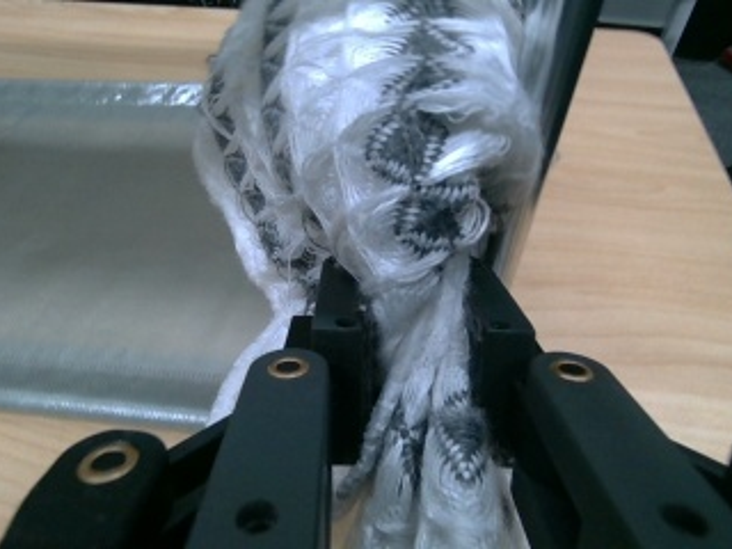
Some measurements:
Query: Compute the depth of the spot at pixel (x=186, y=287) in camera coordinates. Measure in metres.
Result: That's 0.247 metres.
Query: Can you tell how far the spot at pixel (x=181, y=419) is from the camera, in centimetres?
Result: Roughly 19.9 centimetres.
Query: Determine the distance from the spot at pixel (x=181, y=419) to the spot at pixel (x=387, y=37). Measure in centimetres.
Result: That's roughly 16.8 centimetres.
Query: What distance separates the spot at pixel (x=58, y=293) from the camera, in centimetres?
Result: Approximately 24.6 centimetres.
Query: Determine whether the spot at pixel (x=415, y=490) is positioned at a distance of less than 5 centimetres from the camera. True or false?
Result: false
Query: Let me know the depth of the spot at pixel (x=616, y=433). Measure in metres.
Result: It's roughly 0.061 metres from the lens.
